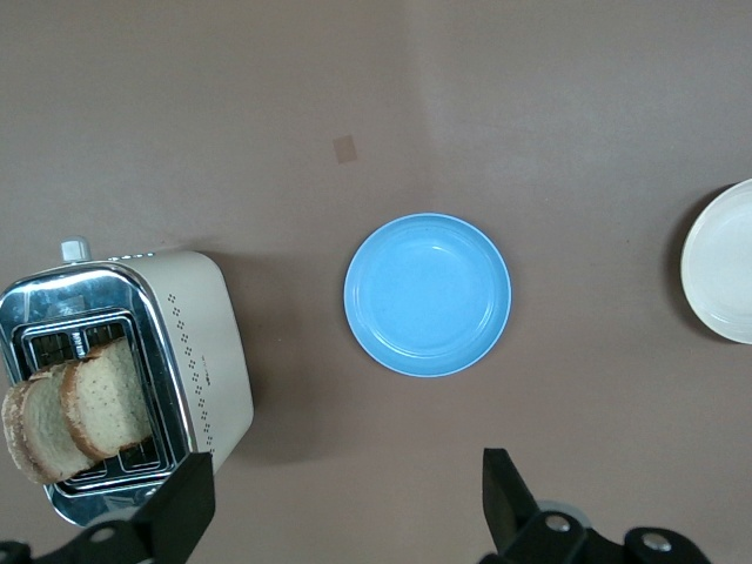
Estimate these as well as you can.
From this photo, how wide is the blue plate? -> I'd say 19.9 cm.
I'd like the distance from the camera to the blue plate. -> 55.5 cm, roughly.
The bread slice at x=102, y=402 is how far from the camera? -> Approximately 39.3 cm.
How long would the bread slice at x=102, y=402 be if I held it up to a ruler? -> It's 9.2 cm long.
